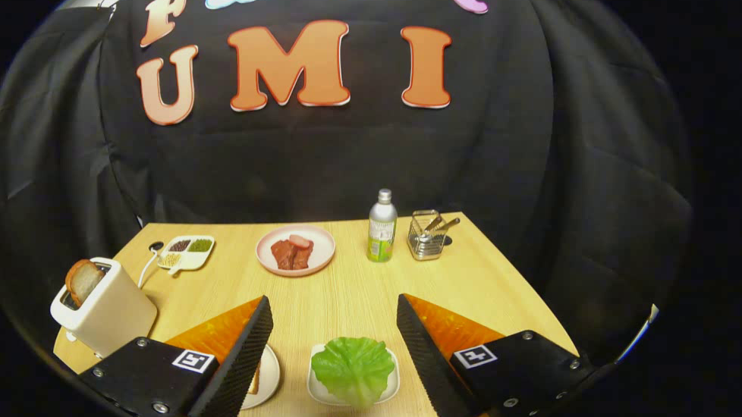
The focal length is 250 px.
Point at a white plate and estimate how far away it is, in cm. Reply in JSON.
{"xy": [308, 231], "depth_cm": 72.1}
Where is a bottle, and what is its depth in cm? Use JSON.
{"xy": [382, 216], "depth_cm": 52.6}
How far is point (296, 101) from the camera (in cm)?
68.1
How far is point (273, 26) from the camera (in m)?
0.555
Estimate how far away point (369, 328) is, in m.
0.405
